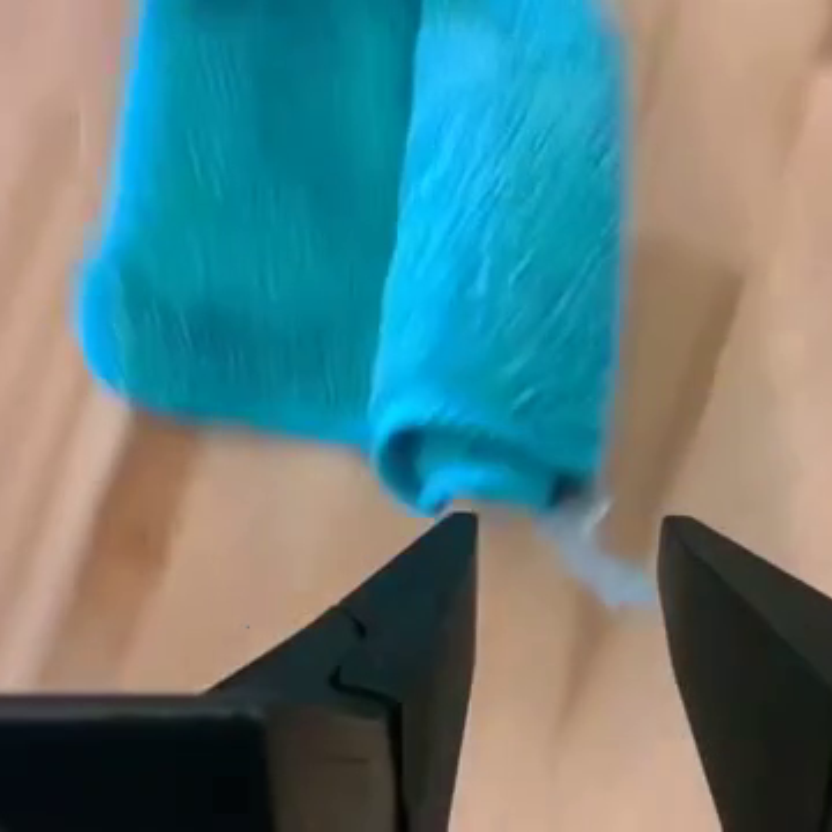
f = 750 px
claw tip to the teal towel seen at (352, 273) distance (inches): 3.1
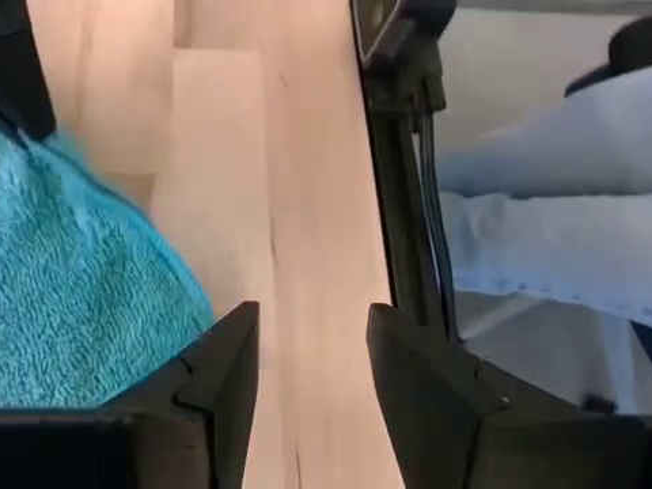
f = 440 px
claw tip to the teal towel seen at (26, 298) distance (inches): 4.8
